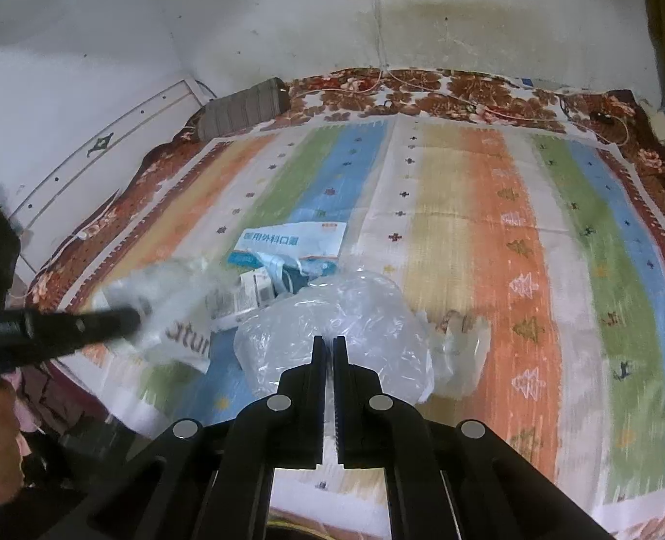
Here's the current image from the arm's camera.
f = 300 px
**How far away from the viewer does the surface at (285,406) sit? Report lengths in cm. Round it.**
7 centimetres

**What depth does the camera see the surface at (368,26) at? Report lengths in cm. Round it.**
82 centimetres

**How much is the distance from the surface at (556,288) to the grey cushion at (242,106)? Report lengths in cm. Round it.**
117 centimetres

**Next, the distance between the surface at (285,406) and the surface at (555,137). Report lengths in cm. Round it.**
89 centimetres

